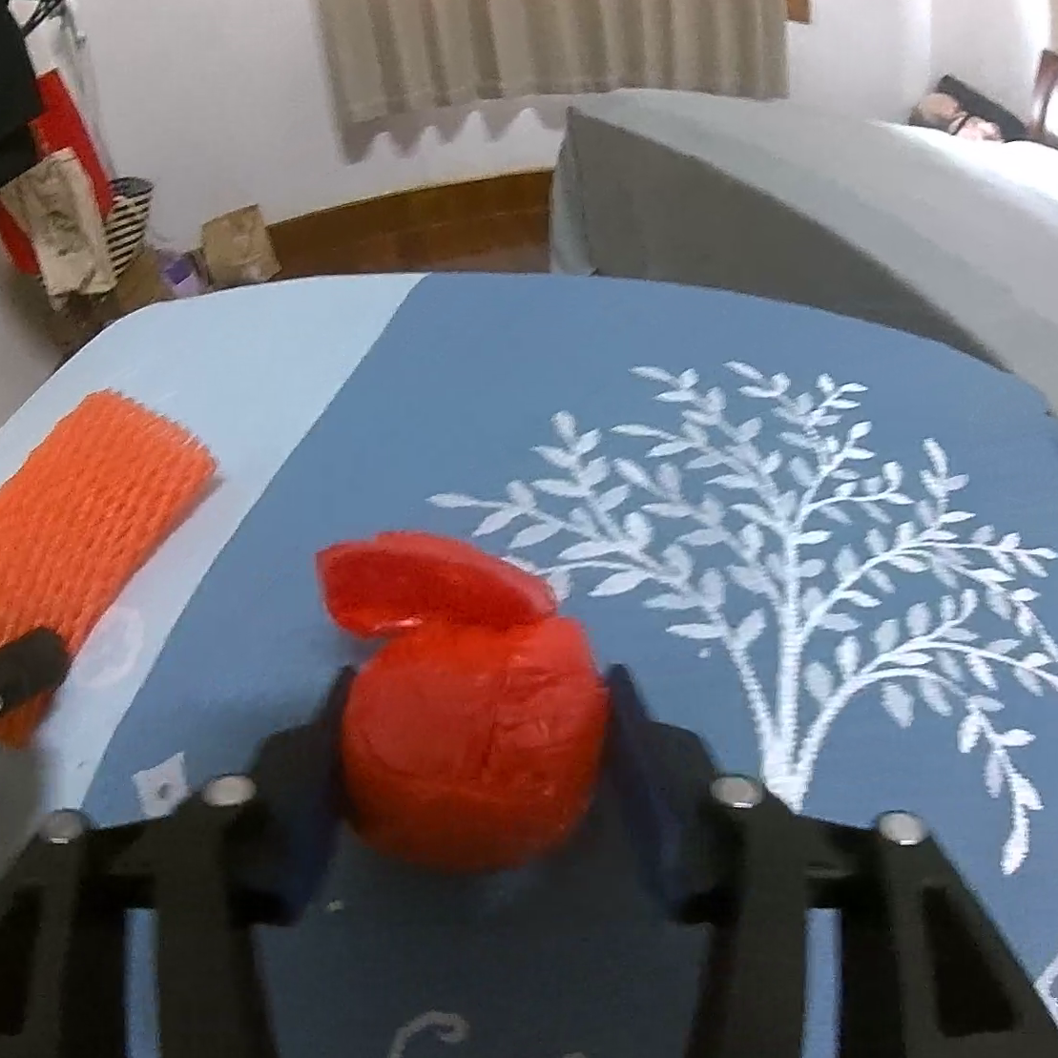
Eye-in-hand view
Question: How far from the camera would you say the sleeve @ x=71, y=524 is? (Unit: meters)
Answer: 0.163

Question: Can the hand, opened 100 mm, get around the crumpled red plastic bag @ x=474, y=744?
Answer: yes

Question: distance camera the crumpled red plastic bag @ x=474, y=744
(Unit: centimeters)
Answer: 9.3

